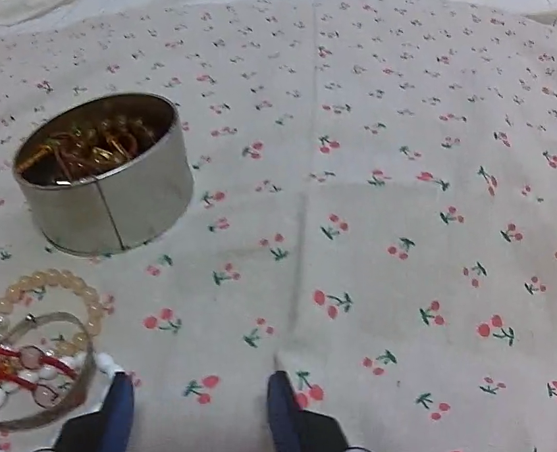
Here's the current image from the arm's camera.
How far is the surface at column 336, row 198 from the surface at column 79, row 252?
139 mm.
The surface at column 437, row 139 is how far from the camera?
235 mm.
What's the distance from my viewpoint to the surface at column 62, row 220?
185 mm.
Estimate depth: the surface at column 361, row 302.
169 mm.
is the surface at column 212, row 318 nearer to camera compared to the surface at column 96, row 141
Yes.
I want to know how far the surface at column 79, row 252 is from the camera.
201 mm.
